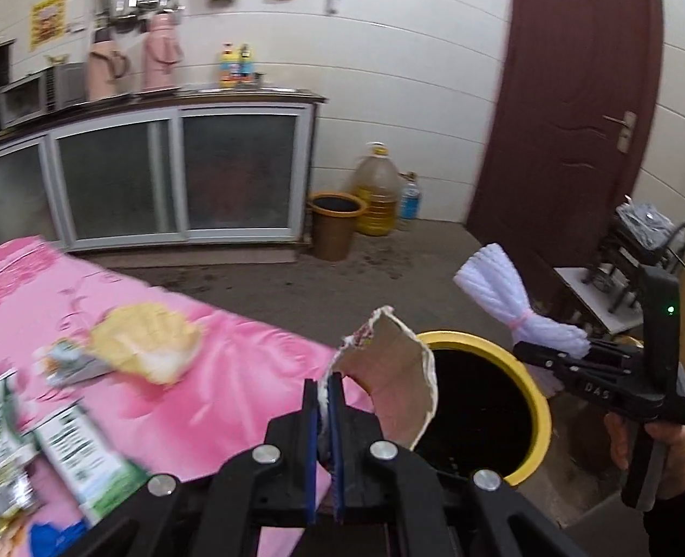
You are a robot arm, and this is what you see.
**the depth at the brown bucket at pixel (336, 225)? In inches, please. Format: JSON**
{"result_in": 57.7}

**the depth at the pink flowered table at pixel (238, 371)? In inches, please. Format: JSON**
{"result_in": 13.0}

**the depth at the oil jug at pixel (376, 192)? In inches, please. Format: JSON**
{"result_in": 68.9}

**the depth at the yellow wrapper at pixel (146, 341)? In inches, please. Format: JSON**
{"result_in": 13.7}

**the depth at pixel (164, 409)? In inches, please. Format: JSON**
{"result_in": 11.0}

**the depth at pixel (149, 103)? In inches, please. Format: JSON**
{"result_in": 37.3}

